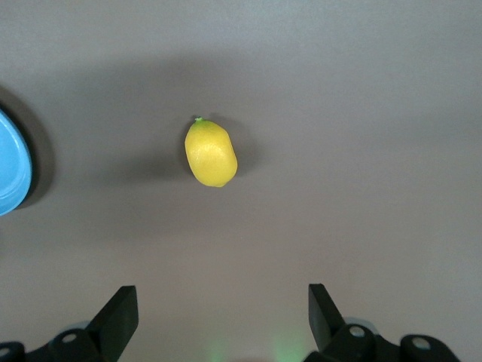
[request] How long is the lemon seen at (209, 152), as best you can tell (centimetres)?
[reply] 9.1 centimetres.
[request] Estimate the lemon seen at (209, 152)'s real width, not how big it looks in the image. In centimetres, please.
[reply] 5.6 centimetres.
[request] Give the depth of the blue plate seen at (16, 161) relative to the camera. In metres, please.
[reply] 0.392 metres.
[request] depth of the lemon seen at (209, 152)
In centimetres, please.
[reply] 34.7 centimetres.
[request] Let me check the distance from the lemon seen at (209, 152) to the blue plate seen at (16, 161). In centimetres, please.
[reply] 27.2 centimetres.
